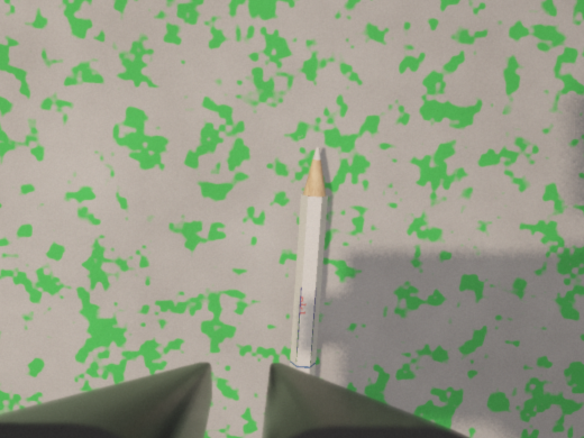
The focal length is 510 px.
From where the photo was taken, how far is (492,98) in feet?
0.664

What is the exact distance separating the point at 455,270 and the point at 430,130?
0.193ft

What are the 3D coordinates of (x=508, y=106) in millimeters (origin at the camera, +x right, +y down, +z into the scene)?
(86, -45, 203)

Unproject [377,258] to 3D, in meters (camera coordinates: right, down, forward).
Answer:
(0.036, 0.016, 0.214)

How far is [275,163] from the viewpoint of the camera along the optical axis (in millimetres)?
206

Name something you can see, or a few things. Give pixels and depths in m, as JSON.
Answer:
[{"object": "pencil", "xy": [309, 270], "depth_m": 0.204}]

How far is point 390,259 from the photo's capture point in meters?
0.214

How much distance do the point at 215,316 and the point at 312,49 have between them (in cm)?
11.6

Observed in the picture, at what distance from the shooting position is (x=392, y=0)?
7.69 inches

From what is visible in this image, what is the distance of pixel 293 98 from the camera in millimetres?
202

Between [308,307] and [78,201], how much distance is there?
0.104 meters

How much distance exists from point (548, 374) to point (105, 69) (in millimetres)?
224

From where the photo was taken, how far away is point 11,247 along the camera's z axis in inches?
8.35

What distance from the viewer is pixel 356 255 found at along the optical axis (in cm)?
21.4

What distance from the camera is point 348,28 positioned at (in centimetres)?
19.7
